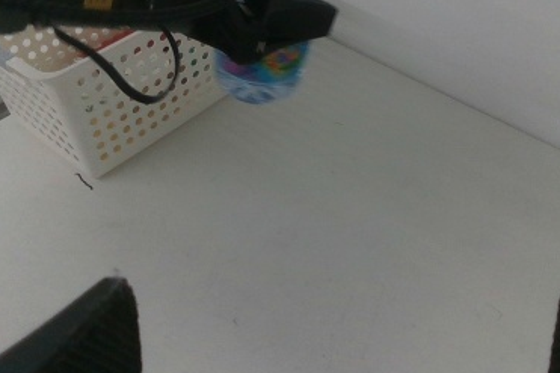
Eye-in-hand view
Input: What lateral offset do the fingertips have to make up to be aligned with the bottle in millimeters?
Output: left 39
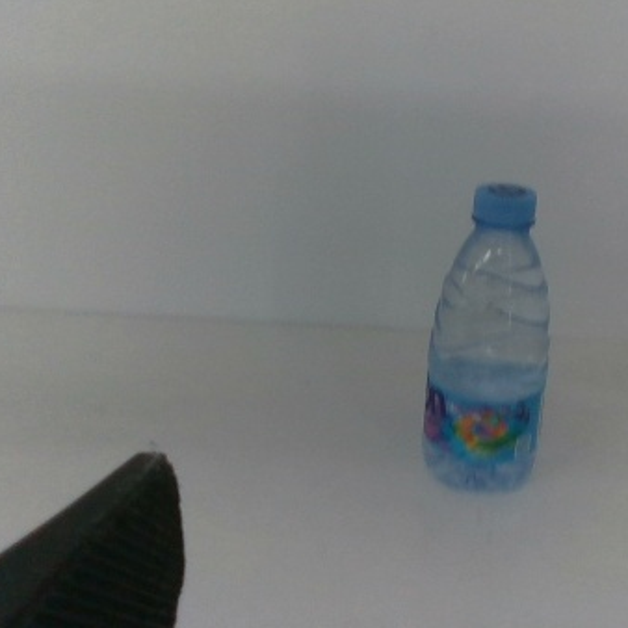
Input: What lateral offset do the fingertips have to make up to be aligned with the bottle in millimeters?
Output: right 43
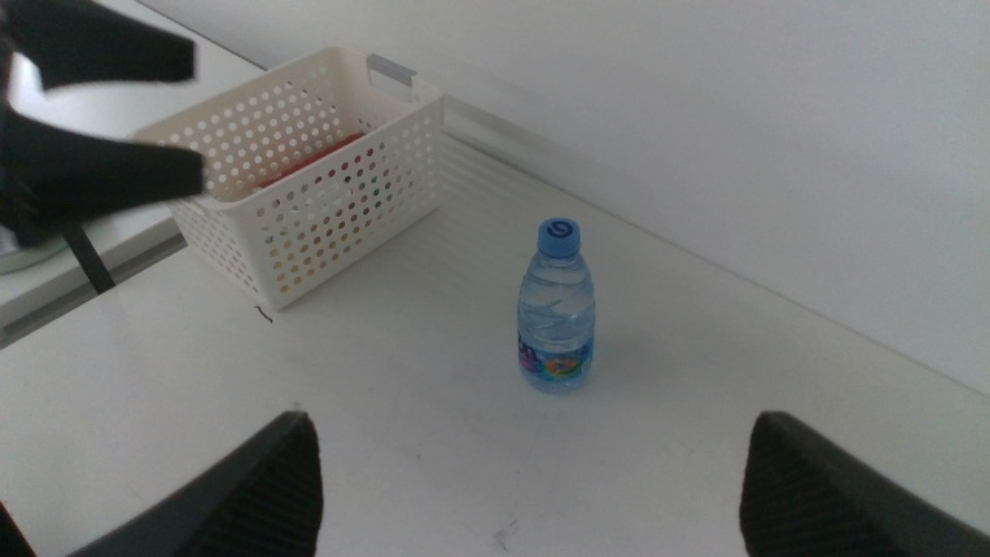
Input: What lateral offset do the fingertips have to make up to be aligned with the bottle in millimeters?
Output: right 37
